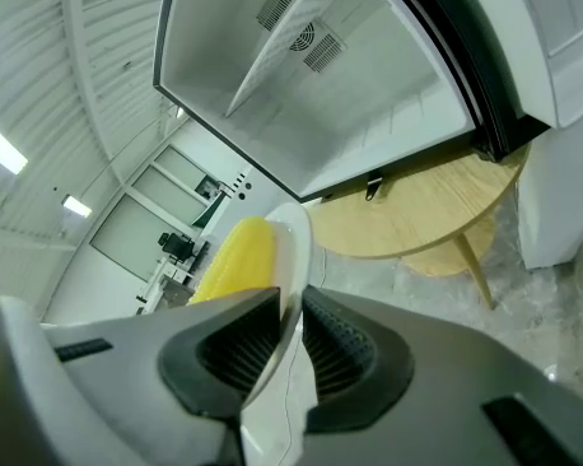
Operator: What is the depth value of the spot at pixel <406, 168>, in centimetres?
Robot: about 28.8 centimetres
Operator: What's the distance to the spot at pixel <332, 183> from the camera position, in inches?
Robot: about 15.1 inches
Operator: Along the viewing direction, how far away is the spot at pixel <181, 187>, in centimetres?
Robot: about 470.4 centimetres
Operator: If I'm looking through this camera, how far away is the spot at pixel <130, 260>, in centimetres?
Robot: about 410.9 centimetres
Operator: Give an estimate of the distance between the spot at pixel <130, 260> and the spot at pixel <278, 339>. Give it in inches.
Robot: about 225.5 inches
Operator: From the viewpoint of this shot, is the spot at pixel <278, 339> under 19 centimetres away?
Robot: yes
